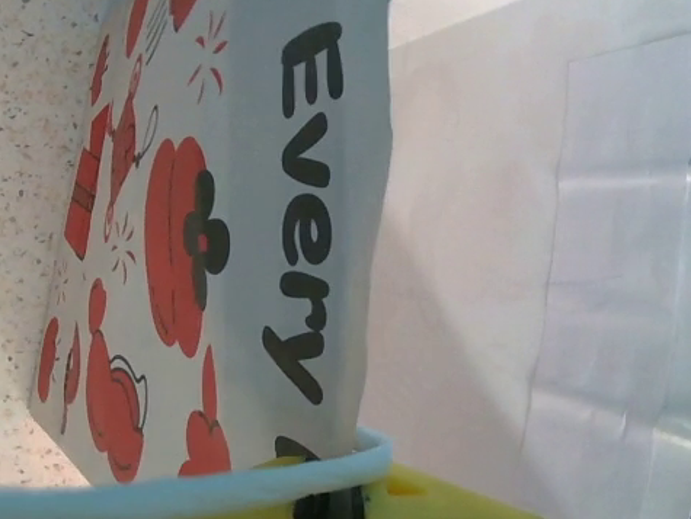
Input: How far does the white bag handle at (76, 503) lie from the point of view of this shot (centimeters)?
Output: Estimated at 5.8 cm.
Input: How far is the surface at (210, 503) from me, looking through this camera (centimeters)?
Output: It's about 6.8 cm away.
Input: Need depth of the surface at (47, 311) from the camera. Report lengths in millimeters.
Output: Its depth is about 287 mm.
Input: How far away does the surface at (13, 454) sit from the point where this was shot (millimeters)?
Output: Its depth is about 284 mm.
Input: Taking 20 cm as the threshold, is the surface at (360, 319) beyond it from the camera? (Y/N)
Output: N.
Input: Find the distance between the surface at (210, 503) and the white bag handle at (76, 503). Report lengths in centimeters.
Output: It comes to 1.6 cm.
